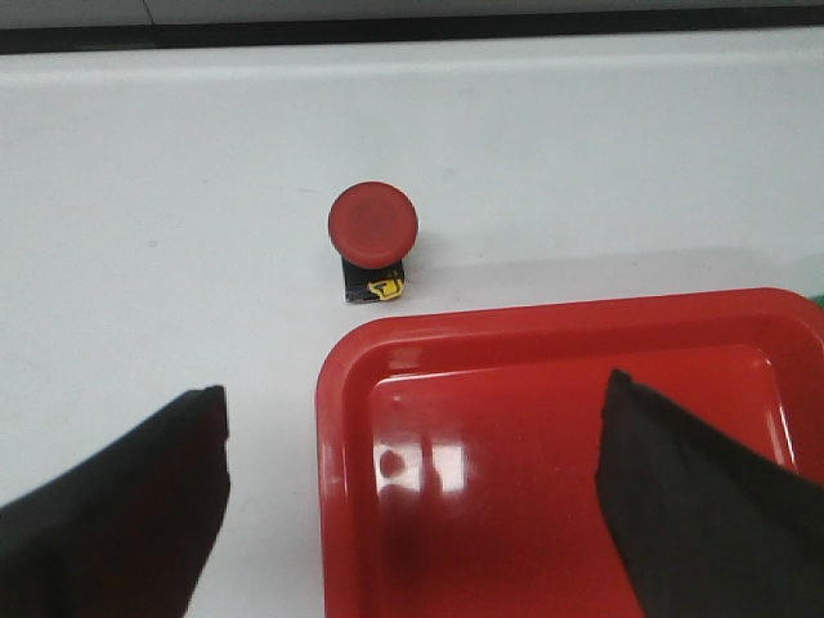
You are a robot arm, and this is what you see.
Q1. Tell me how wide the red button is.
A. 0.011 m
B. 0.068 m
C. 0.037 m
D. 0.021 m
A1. C.

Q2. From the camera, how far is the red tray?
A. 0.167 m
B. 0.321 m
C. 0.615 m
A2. B.

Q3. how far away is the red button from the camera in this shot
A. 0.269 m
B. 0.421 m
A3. A.

